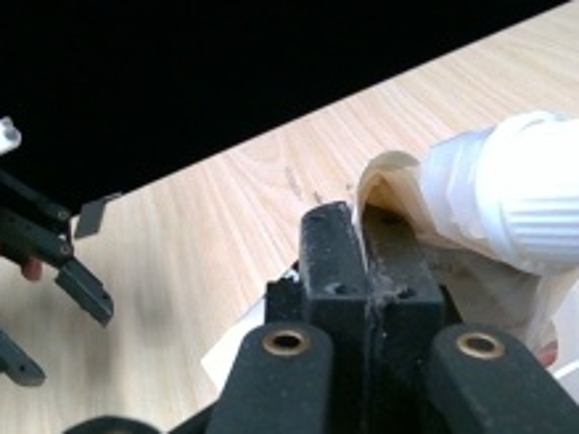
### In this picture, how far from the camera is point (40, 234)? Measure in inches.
13.0 in.

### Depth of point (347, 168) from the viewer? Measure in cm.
43.5 cm.

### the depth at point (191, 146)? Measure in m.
0.983 m.

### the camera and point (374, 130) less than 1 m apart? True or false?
True.

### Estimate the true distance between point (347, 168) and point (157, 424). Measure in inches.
8.8 in.

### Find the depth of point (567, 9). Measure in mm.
519 mm.

